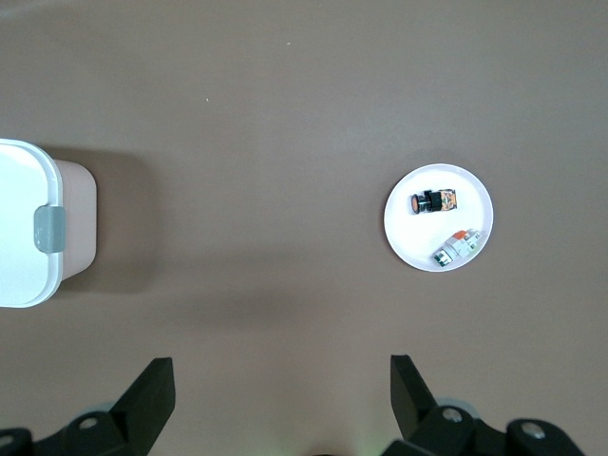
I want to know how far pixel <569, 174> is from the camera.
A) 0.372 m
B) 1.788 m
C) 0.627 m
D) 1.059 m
C
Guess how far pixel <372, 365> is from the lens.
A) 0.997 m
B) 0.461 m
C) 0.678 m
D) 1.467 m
C
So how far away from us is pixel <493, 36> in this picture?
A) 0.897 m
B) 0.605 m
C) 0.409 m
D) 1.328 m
B
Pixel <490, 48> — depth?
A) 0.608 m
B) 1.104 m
A
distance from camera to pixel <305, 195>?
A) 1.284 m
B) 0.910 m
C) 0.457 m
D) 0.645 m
D
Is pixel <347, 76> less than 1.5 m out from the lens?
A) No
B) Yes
B
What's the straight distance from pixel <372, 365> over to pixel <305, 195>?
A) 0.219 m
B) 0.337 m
B
